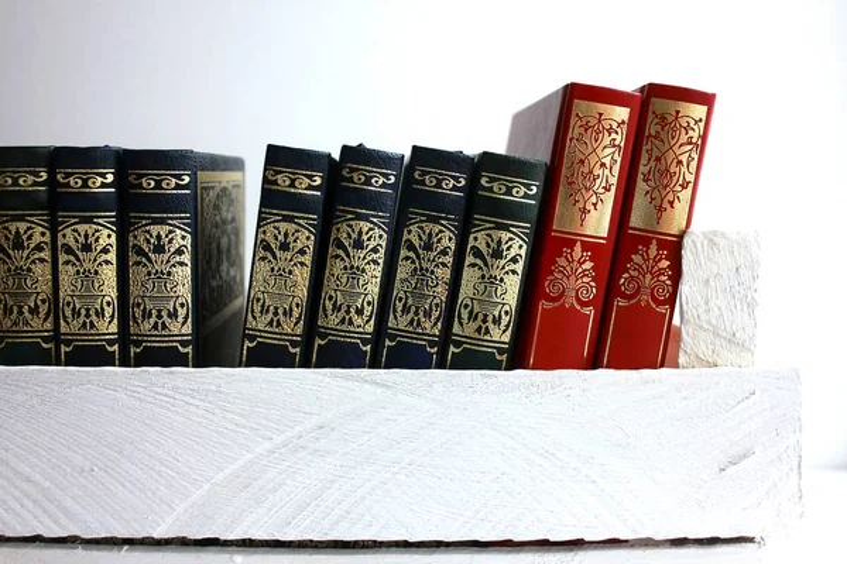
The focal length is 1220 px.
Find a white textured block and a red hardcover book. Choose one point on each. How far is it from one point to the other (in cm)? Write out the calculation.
White textured block: pixel (719, 299), depth ≈ 98.3 cm
Red hardcover book: pixel (572, 216), depth ≈ 98.0 cm
Gap in the image plane ≈ 13.6 cm
Depth gap = 98.3 - 98.0 = 0.3 cm
Straight-line distance = sqrt(gap in the image plane^2 + depth gap^2) = sqrt(13.6^2 + 0.3^2) = 13.6 cm
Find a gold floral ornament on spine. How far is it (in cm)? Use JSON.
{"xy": [590, 168], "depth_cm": 97.5}
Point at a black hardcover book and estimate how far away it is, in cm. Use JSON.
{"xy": [356, 258], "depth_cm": 96.4}
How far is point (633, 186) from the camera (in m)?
0.99
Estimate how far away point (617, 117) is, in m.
0.97
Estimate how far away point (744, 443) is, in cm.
97.5
